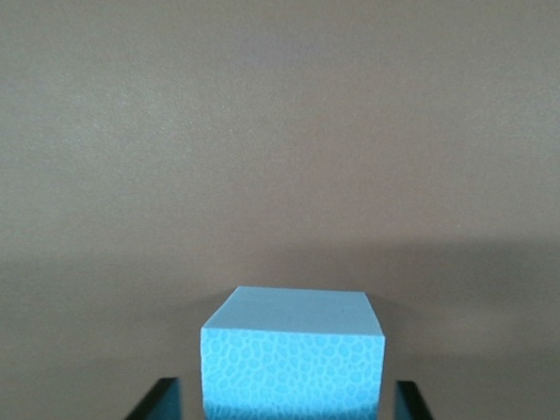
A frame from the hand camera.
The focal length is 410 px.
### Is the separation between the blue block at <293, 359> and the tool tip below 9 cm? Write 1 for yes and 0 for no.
1

